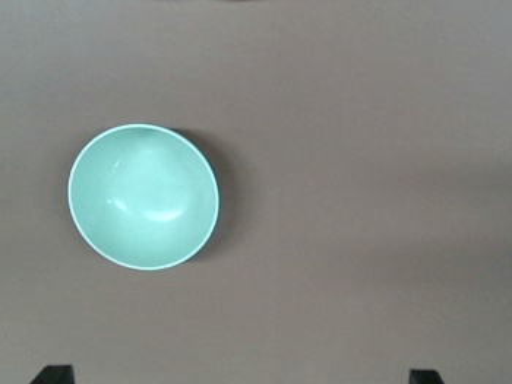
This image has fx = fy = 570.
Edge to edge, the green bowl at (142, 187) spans 13.5 cm.
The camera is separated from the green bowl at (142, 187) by 55.2 cm.
